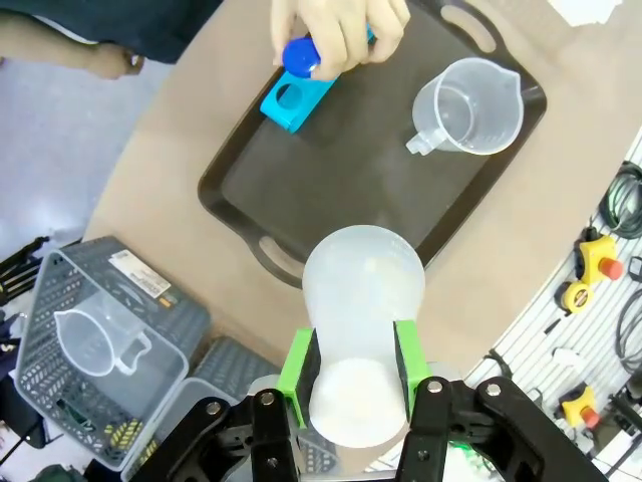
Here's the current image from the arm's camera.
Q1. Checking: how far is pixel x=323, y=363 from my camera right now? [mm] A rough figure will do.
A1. roughly 140 mm

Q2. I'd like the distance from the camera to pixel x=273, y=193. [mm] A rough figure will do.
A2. roughly 447 mm

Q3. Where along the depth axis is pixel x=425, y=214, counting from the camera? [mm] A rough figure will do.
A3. roughly 449 mm

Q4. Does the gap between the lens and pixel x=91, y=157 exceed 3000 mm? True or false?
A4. false

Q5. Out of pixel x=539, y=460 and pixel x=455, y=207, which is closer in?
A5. pixel x=539, y=460

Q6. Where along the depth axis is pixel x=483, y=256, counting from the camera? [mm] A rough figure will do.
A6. roughly 467 mm

